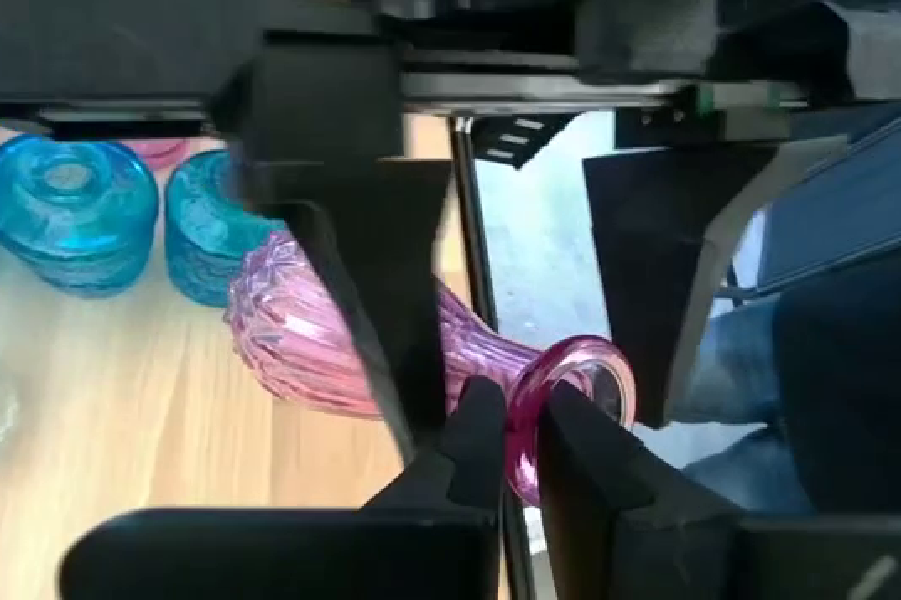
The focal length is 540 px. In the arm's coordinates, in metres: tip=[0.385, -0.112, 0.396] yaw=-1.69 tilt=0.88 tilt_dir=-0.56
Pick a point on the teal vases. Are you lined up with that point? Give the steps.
Teal vases: at (72, 206)
Going straight down, the gripper lands at: (281, 493)
Error right in the image ≈ -0.121 m
Error up in the image ≈ 0.108 m
Image right, in the arm's axes = (cos(yaw), sin(yaw)) = (cos(-1.69), sin(-1.69)) = (-0.119, -0.993)
Image up, in the arm's axes = (-sin(yaw), cos(yaw)) = (0.993, -0.119)
Move = error right × image right + error up × image up = -0.121 × (-0.119, -0.993) + 0.108 × (0.993, -0.119) = (0.122, 0.107) m
Goal = tip + move = (0.385, -0.112) + (0.122, 0.107) = (0.507, -0.005) m
Length of the move = √(0.122² + 0.107²) = 0.162 m
Lined up (within 0.02 m)? 0.162 ≥ 0.02, so no
